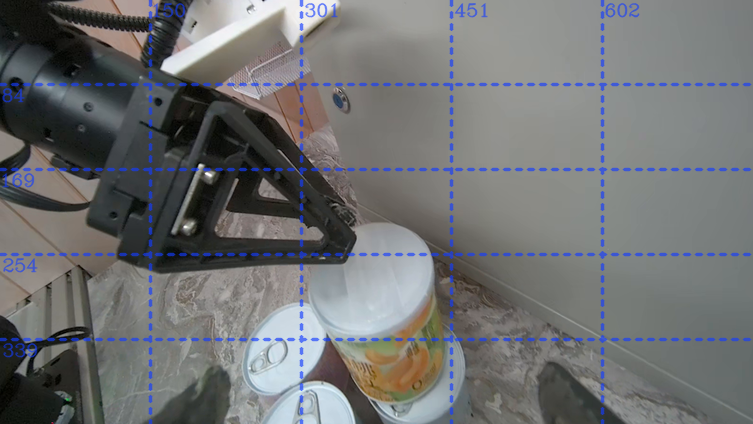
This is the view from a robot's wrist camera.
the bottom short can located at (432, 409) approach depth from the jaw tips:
0.064 m
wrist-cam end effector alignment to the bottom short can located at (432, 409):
Right 0.036 m, then down 0.118 m
